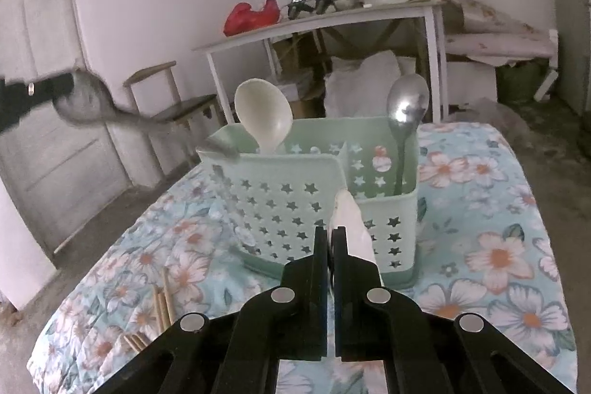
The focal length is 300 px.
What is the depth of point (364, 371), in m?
0.176
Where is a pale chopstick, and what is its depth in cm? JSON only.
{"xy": [168, 297], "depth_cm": 25.1}
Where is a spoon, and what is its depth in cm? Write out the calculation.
Position in the image: (263, 110)
Endpoints: (244, 82), (283, 141)
Size in pixels = √((283 − 244)² + (141 − 82)²) = 71 px
Actual size ≈ 5.9 cm
Distance from the camera = focal length × actual size / size in pixels = 300 × 5.9 / 71 = 24.9 cm
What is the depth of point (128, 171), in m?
1.617
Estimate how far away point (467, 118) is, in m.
1.328
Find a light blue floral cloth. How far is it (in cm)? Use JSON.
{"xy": [484, 251], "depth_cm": 24.2}
